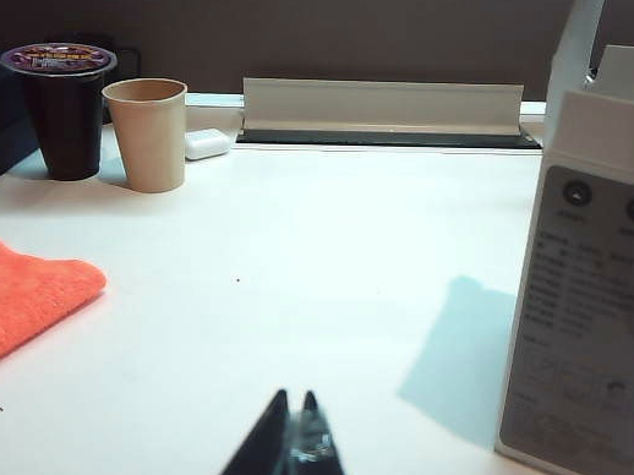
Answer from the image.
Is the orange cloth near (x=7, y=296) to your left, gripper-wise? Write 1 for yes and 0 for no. 1
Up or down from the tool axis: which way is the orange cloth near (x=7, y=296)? down
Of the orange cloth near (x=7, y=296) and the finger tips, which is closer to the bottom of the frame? the finger tips
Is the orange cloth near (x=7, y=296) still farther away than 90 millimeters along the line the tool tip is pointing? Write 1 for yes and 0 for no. 1
